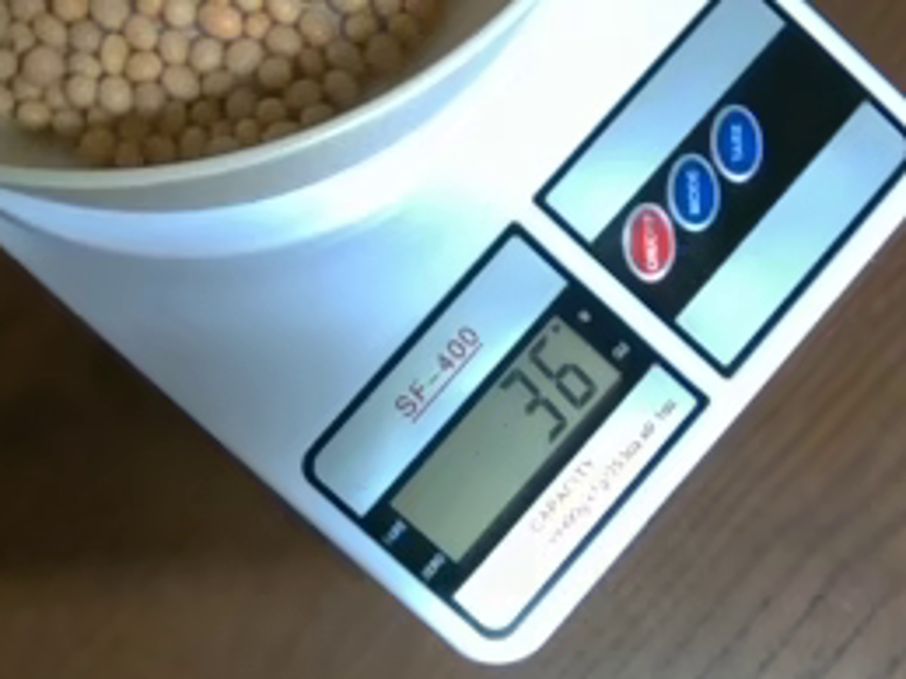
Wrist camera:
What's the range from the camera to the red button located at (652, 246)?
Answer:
The depth is 9.5 inches.
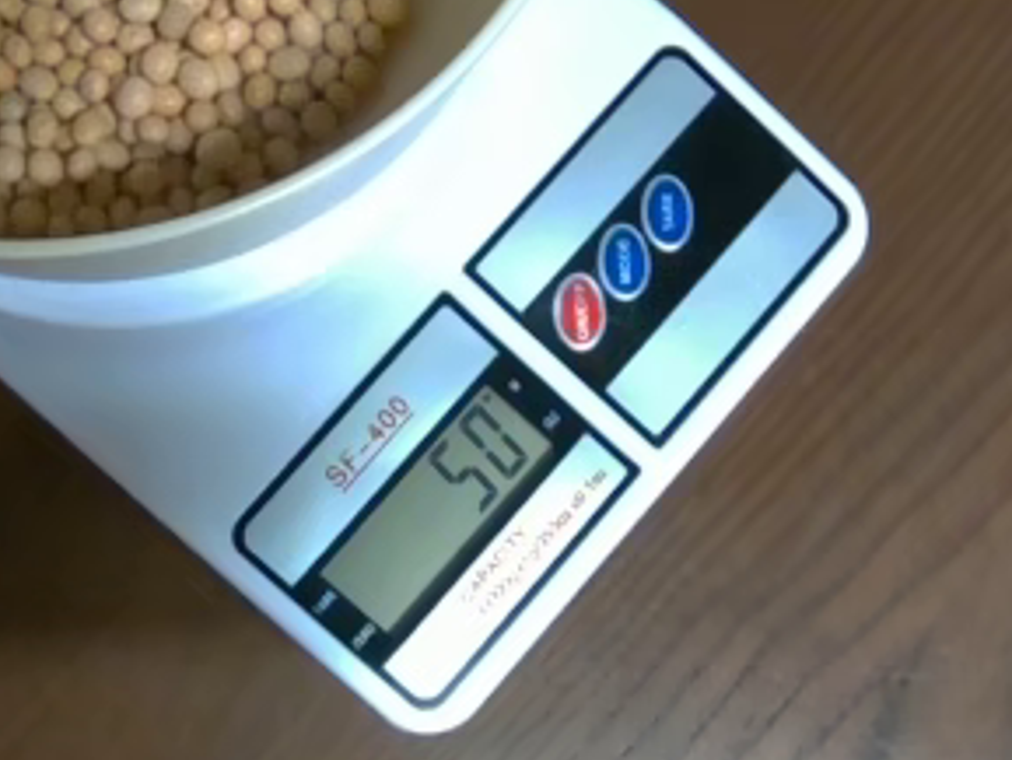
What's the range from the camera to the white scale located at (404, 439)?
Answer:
The depth is 9.3 inches.
